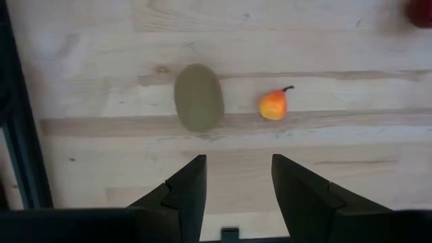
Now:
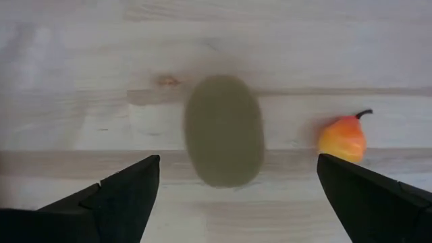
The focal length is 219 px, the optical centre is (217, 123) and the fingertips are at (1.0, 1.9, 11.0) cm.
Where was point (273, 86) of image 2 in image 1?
[229, 72]
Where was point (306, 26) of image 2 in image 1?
[248, 35]
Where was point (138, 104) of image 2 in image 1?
[144, 85]
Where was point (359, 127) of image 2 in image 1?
[285, 96]
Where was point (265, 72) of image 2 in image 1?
[224, 63]
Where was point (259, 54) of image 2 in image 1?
[220, 52]
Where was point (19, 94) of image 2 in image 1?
[66, 80]
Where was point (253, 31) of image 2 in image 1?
[215, 38]
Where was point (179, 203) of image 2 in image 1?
[173, 152]
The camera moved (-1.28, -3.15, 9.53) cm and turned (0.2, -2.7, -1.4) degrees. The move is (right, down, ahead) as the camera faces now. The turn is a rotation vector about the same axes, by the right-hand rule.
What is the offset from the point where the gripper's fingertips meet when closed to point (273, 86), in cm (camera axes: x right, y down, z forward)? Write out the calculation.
Same point in image 1: (229, 72)
Lens distortion: small
Corrected for the turn = (229, 72) rotated by (-0.2, 2.7, 1.4) degrees = (241, 73)
Shift in x = 241 − 273 = -32 px
Pixels from centre = 241 − 217 = 24 px
Depth = (focal length × move right − pixels from centre × move ahead) ÷ shift = (219 × (-1.28) − 24 × 9.53) ÷ (-32) = (-280.32 − 228.72) ÷ (-32) = -509.04 ÷ (-32) = 15.9 cm
Right of the camera = (x − centre x) × depth ÷ focal length = (273 − 217) × 15.9 ÷ 219 = 4.1 cm
Down from the camera = (y − centre y) × depth ÷ focal length = (86 − 123) × 15.9 ÷ 219 = -2.7 cm
From the fingertips = (right, down, depth) − fingertips = (4.1, -2.7, 15.9) − (1.0, 1.9, 11.0) = (3.1, -4.6, 4.9) cm
If I closed now, would that point be between the fingertips? no
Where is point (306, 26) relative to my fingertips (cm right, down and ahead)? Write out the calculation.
Same point in image 1: (248, 35)
Lens distortion: small
Corrected for the turn = (248, 35) rotated by (-0.2, 2.7, 1.4) degrees = (261, 36)
Shift in x = 261 − 306 = -45 px
Pixels from centre = 261 − 217 = 44 px
Depth = (focal length × move right − pixels from centre × move ahead) ÷ shift = (219 × (-1.28) − 44 × 9.53) ÷ (-45) = (-280.32 − 419.32) ÷ (-45) = -699.64 ÷ (-45) = 15.5 cm
Right of the camera = (x − centre x) × depth ÷ focal length = (306 − 217) × 15.5 ÷ 219 = 6.3 cm
Down from the camera = (y − centre y) × depth ÷ focal length = (26 − 123) × 15.5 ÷ 219 = -6.9 cm
From the fingertips = (right, down, depth) − fingertips = (6.3, -6.9, 15.5) − (1.0, 1.9, 11.0) = (5.3, -8.8, 4.5) cm
If I closed now, would that point be between the fingertips? no
